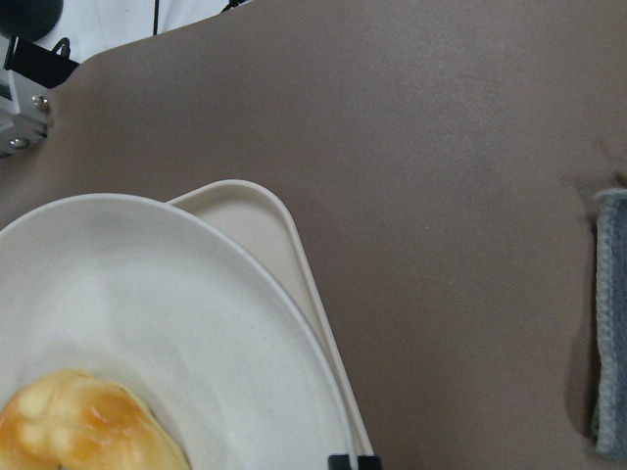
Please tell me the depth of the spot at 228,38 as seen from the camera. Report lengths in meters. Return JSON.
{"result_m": 0.250}
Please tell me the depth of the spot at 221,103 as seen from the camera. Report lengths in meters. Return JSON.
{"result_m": 0.246}
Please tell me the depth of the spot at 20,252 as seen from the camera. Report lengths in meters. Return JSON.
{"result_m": 0.195}
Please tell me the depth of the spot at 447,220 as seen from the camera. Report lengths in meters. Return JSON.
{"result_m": 0.212}
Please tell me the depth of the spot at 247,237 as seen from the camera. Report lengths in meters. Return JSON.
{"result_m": 0.231}
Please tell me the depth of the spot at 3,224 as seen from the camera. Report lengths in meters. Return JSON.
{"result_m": 0.264}
